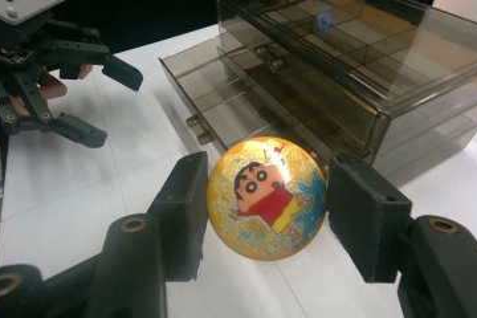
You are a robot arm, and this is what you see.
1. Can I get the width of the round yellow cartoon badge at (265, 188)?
3.6 cm.
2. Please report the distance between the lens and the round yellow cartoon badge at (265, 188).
8.4 cm.
